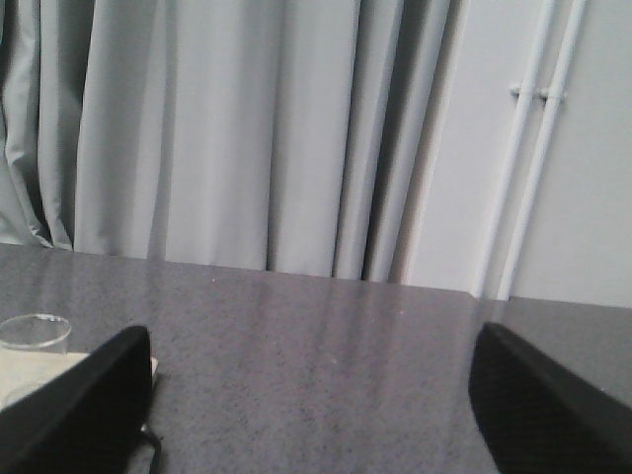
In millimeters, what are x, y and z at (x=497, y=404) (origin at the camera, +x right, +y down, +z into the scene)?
(38, 38, 104)

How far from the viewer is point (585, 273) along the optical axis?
859 mm

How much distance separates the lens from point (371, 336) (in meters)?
0.614

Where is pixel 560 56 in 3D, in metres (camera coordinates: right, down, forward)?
(0.369, -0.259, 0.747)

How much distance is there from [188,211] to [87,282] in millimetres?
196

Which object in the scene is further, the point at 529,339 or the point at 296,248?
the point at 296,248

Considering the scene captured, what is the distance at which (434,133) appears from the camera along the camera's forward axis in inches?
30.59

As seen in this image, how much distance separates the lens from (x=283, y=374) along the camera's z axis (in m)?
0.494

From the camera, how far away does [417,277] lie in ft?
2.715

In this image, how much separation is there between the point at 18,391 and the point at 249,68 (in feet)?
1.653

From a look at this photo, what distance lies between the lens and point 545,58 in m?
0.748

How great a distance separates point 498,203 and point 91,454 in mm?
787

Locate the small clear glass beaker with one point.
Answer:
(32, 335)

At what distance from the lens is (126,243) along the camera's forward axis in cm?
77.5

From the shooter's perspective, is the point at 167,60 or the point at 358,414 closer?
the point at 358,414

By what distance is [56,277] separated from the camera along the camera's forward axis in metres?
0.639

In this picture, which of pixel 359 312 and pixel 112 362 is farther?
pixel 359 312

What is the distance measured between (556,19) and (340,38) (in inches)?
12.96
